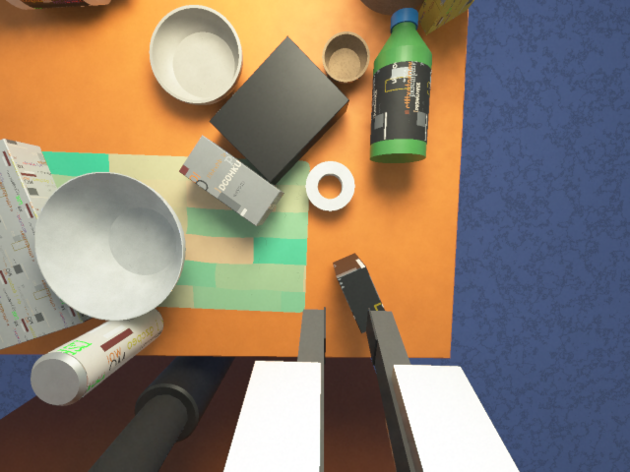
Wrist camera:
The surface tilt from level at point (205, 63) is 0 degrees.
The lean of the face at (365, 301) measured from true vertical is 90 degrees.
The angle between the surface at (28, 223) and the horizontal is 0 degrees.
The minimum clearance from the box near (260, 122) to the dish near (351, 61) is 8 mm.
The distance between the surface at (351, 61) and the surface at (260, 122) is 142 mm.
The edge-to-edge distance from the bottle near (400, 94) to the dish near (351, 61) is 6 mm.
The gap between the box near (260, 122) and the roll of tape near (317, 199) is 23 mm.
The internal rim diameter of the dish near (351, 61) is 51 mm.
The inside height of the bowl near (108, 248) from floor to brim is 59 mm.
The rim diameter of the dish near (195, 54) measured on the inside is 104 mm.
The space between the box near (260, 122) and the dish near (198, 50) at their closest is 13 mm.
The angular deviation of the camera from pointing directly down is 6 degrees.
